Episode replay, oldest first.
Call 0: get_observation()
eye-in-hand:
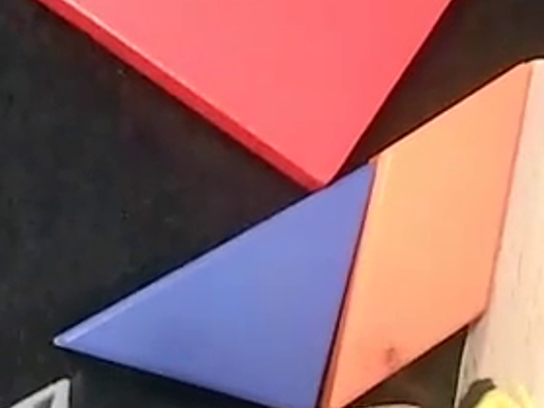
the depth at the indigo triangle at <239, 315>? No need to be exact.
Looks like 16 cm.
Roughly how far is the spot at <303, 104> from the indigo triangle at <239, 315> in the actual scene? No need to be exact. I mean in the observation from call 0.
Best guess: 4 cm.
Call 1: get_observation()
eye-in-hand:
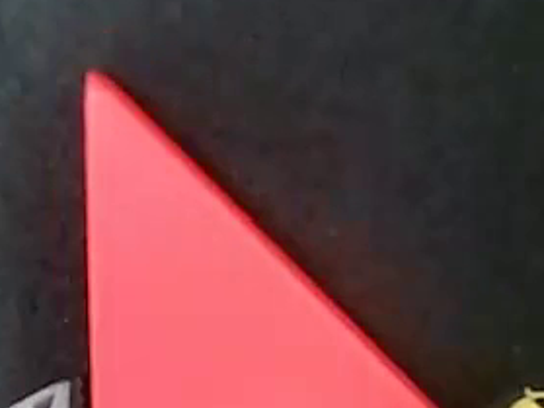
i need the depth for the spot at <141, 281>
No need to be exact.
10 cm, roughly.
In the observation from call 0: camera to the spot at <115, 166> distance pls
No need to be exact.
Somewhere near 16 cm.
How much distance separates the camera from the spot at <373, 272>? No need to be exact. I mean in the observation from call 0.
Around 16 cm.
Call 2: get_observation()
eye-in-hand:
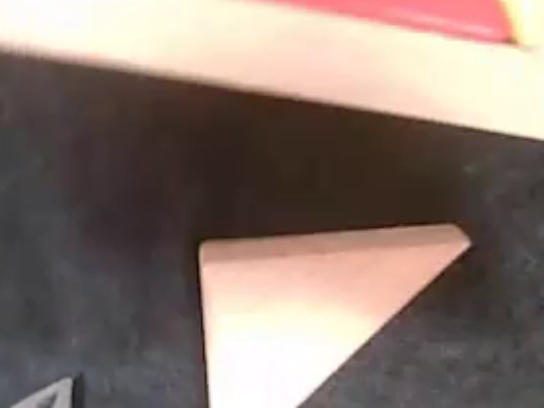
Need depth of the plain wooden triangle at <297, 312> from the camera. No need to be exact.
It's 12 cm away.
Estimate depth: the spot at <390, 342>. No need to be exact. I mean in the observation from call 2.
It's 13 cm away.
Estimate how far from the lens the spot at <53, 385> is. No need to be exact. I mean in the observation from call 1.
Looks like 10 cm.
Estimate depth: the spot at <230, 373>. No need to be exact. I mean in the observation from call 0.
About 15 cm.
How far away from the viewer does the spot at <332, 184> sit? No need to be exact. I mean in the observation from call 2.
About 12 cm.
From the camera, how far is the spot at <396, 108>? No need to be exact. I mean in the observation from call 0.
The depth is 18 cm.
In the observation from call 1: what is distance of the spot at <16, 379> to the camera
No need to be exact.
I'd estimate 10 cm.
